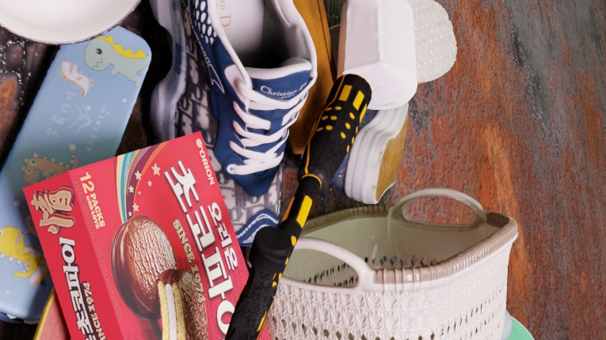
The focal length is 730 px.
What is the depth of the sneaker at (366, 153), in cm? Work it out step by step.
Edge pixels: (407, 103), (353, 199)
Actual size across the view: about 11.2 cm
Size in pixels = sqrt((407 - 353)^2 + (199 - 103)^2) = 110 px
Distance from the camera = focal length * actual size / size in pixels = 730 * 11.2 / 110 = 74.3 cm
